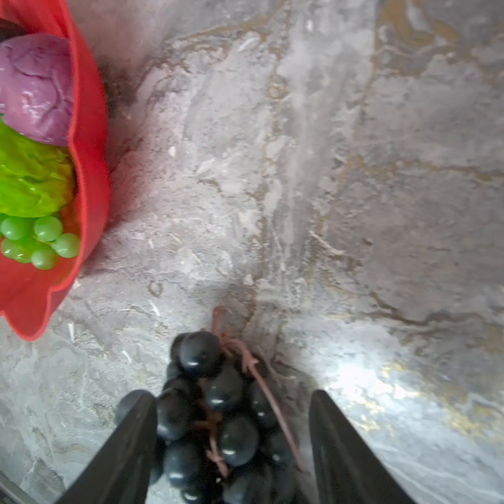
Operator: Distance from the jaw tips to the fruit bowl @ (x=21, y=292) along the approach axis? Round it. Don't use digits.
Robot: fourteen centimetres
Operator: How big is the sideways gap from the hand to the fruit bowl @ (x=21, y=292), and which way? Round it. Don't use digits.
Robot: left eighteen centimetres
Operator: Looking through the wrist camera, do I go up or down to face the bumpy lime-green fruit @ (x=12, y=172) head-on?
Robot: up
Operator: Which side would I find the bumpy lime-green fruit @ (x=12, y=172) on relative to my fingers, left or right?
Robot: left
Operator: Estimate how far from the lens the bumpy lime-green fruit @ (x=12, y=172) is. Round it. Don't use digits.
Robot: nineteen centimetres
